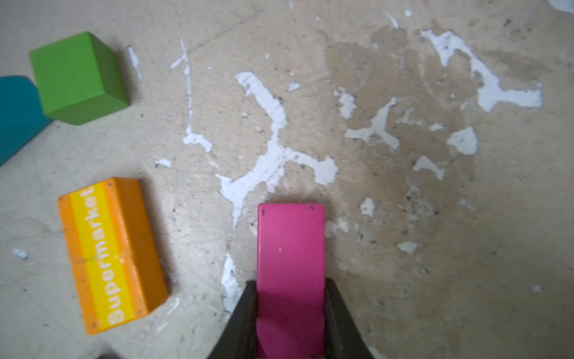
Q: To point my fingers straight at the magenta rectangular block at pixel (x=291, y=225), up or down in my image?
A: up
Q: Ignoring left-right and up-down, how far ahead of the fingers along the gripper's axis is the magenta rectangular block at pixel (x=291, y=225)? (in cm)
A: 0.8
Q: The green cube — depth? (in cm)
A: 9.3
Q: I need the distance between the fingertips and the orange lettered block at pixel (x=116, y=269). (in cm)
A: 7.3
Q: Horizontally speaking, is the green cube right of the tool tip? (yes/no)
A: No.
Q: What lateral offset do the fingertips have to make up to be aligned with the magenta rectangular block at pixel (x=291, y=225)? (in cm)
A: right 0.3
